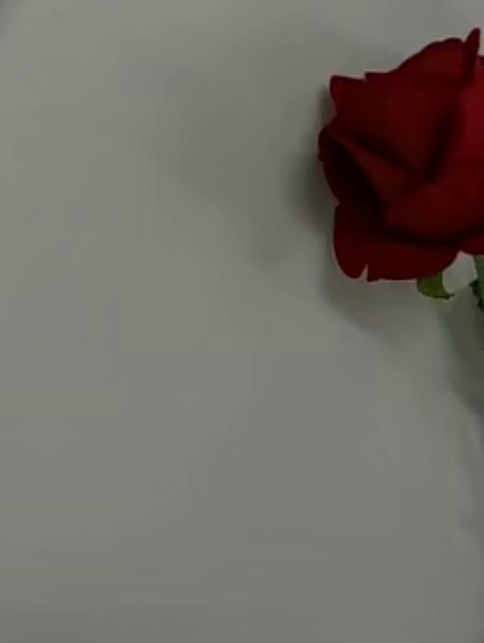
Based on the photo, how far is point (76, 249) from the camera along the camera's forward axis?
26.8 centimetres

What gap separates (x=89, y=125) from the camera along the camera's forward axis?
0.862 ft

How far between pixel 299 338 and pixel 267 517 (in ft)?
0.230

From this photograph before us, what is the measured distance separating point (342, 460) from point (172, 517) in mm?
71

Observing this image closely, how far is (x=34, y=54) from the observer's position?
0.252 m

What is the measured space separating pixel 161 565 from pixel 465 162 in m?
0.180

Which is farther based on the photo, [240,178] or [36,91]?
[240,178]

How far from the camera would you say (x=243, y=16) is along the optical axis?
0.907 ft

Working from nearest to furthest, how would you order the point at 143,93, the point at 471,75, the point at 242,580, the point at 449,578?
the point at 471,75, the point at 143,93, the point at 242,580, the point at 449,578

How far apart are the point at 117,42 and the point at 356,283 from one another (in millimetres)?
130

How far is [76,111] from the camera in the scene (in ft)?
0.854

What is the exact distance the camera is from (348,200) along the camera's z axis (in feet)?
0.918

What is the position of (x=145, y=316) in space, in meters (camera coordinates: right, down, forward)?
(-0.035, -0.002, 0.280)

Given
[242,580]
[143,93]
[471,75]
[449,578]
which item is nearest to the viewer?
[471,75]

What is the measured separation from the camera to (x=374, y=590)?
332 millimetres

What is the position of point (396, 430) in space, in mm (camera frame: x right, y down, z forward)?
(62, 43, 325)

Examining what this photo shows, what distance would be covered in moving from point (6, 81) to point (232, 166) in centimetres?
8.6

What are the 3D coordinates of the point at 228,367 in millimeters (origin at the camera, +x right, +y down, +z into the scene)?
(-5, 17, 295)

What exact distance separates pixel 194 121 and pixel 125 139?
1.05 inches

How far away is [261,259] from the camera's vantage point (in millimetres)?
293

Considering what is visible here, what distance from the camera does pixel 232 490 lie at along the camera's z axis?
30.3 cm

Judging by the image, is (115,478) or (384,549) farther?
(384,549)

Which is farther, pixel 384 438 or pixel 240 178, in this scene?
pixel 384 438
